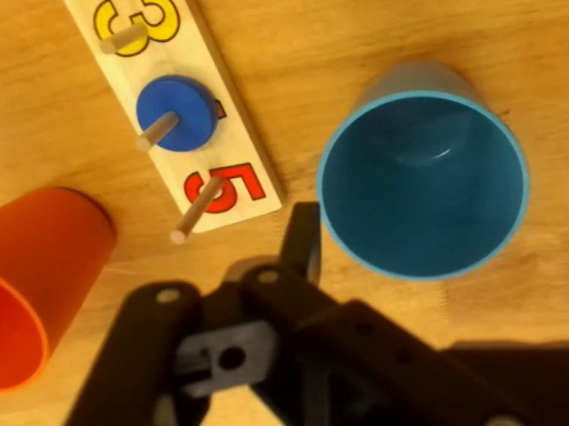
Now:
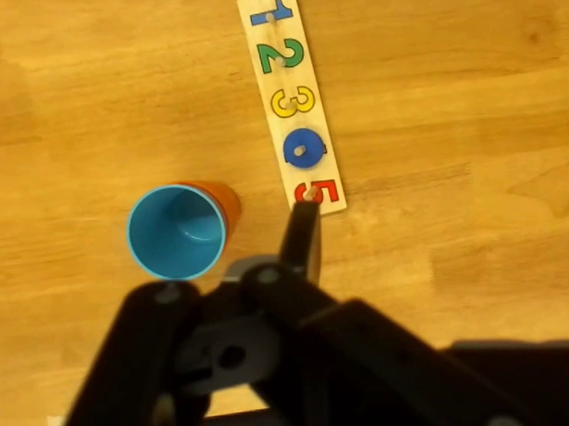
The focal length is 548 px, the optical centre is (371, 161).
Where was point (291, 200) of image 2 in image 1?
[181, 202]
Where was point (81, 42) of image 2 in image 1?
out of view
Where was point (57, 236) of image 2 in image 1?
out of view
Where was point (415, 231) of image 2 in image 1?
hidden
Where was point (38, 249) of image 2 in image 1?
out of view
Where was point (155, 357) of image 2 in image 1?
on the gripper
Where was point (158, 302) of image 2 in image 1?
on the gripper
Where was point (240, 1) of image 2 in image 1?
out of view
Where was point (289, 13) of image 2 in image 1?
out of view
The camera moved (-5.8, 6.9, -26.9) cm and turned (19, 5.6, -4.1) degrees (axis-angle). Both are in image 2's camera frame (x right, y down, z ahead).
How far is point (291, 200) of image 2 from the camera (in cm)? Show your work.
In image 1: (181, 202)
Lens distortion: small
Corrected for the turn = (181, 202) rotated by (-19, -5.6, 4.1) degrees = (90, 385)
Disparity in x = 90 - 291 = -201 px
Pixels from centre = 90 - 371 = -281 px
Depth = (focal length · move right - pixels from centre · move ahead) / disparity = (548 · (-5.8) - (-281) · (-26.9)) / (-201) = (-3178.4 - 7558.9) / (-201) = -10737.3 / (-201) = 53.4 cm
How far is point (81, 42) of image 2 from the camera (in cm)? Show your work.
In image 1: out of view, so can't triangulate
Depth ≈ 52.5 cm
